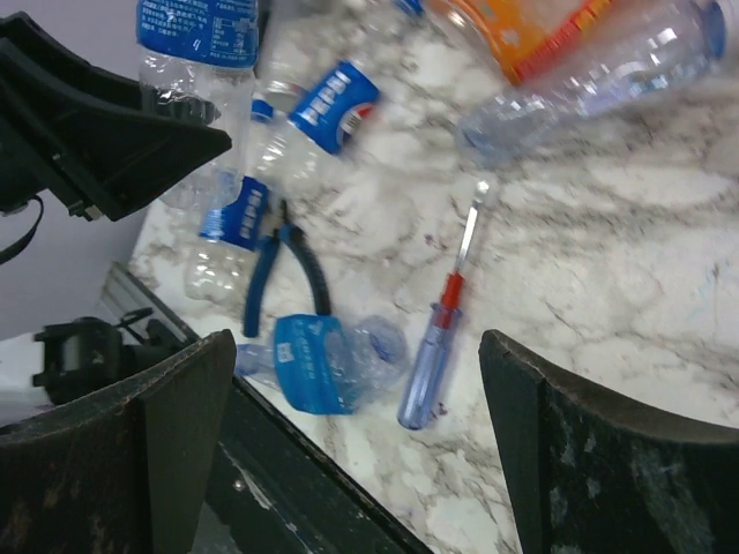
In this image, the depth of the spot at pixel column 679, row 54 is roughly 26 cm.
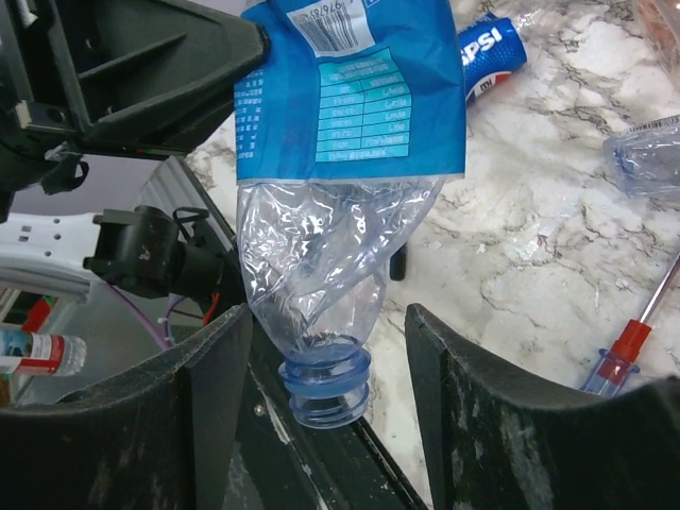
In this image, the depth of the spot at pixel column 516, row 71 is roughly 37 cm.
